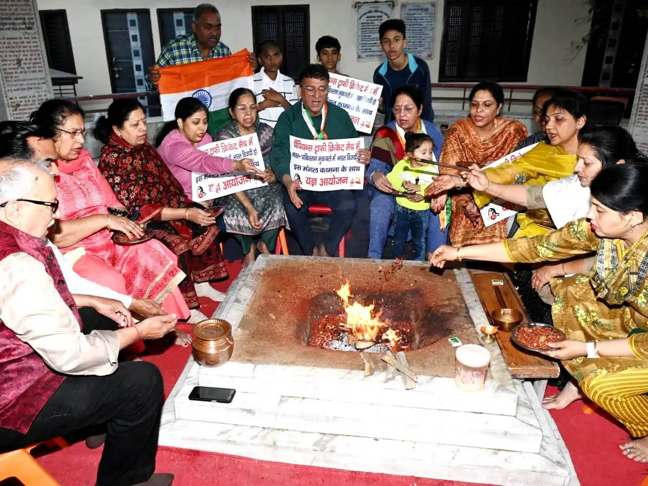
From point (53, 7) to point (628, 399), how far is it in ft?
40.9

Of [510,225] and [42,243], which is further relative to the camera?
[510,225]

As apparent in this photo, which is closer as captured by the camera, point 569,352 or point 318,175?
point 569,352

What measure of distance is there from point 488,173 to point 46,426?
3.63 metres

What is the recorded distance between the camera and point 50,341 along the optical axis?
2.14 meters

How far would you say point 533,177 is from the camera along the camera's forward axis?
425 cm

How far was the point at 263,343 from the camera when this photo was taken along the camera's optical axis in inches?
126

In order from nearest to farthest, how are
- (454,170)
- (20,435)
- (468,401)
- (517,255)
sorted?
(20,435) < (468,401) < (517,255) < (454,170)

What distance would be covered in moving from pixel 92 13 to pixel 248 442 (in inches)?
430

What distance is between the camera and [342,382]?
9.32 ft

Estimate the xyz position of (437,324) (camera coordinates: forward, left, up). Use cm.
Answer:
(342, -80, -57)

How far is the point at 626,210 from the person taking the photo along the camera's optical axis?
8.56 feet

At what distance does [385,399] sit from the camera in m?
2.82

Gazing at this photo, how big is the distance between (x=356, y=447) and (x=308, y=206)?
289 cm

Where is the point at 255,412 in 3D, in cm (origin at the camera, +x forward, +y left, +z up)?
(298, 41, -102)

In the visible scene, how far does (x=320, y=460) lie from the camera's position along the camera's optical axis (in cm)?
291

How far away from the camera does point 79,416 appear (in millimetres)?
2379

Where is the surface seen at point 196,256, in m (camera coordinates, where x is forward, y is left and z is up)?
(4.85, 1.25, -0.13)

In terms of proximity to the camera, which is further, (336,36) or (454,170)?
(336,36)

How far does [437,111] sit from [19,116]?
756 cm

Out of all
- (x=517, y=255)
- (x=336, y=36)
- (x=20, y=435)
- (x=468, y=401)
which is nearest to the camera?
(x=20, y=435)

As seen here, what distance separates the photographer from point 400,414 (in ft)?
9.29

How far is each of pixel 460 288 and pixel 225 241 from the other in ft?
9.70
